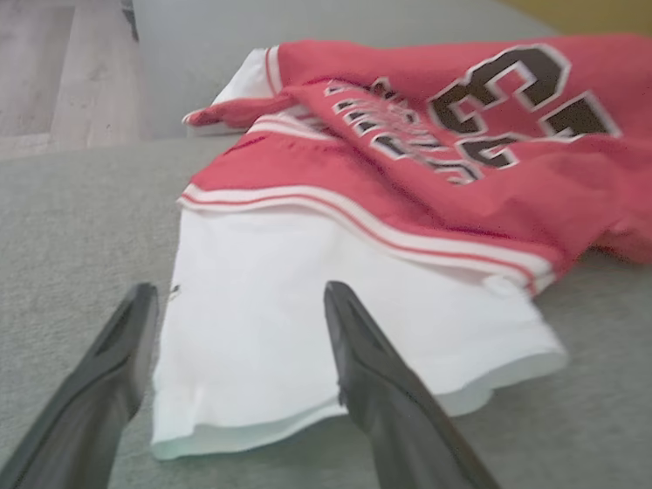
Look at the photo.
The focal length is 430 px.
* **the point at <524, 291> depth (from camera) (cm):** 17
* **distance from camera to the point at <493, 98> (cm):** 28
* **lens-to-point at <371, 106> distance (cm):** 28
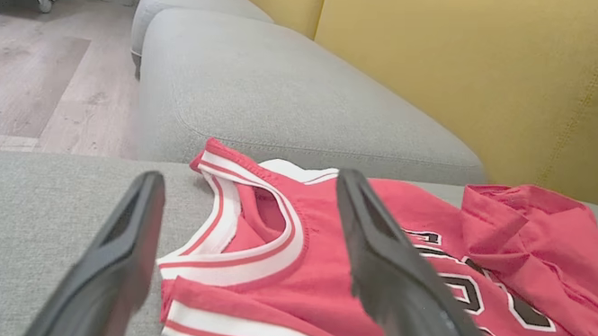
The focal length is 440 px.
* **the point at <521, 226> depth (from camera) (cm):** 32
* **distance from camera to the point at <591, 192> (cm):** 80
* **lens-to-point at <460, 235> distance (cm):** 36
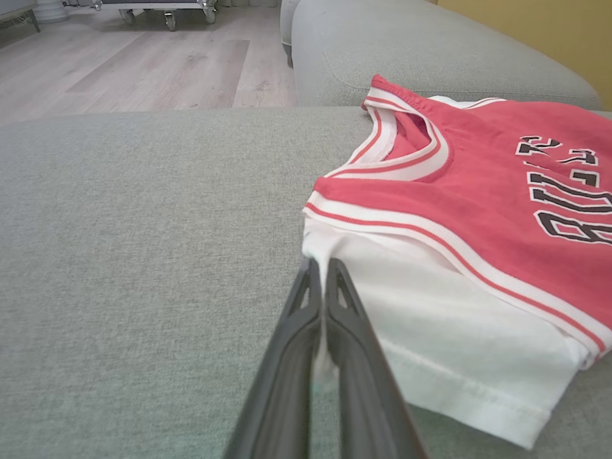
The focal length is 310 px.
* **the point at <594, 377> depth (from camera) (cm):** 13
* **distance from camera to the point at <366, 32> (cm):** 70
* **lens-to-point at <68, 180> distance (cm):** 24
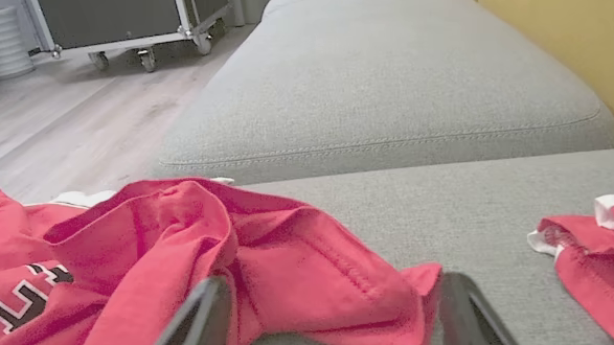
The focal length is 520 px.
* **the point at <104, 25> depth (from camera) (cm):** 263
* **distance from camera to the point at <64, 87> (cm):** 268
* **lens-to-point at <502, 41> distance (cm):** 80
